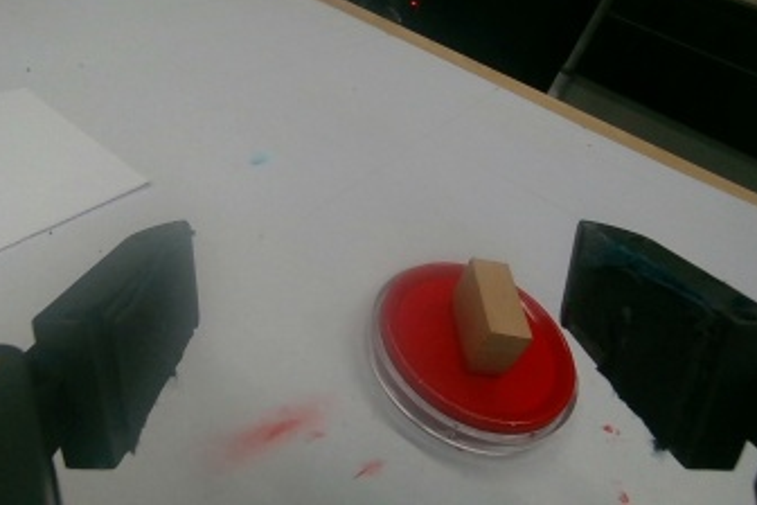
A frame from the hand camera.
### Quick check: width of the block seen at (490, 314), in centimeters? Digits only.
2.2

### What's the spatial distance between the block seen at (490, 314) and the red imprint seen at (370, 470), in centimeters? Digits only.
6.2

